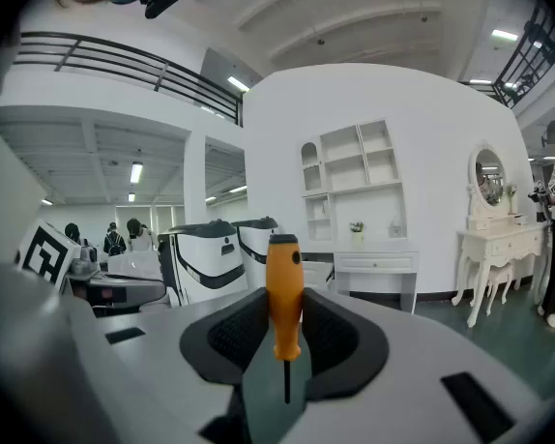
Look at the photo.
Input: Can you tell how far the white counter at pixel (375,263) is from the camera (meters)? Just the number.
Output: 0.865
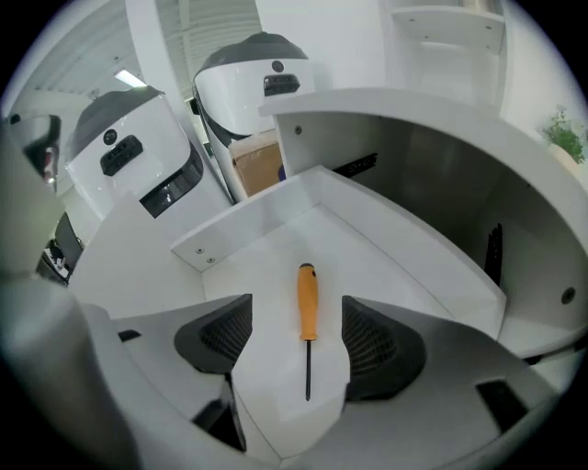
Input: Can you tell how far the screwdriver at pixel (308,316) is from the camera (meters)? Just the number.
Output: 0.155
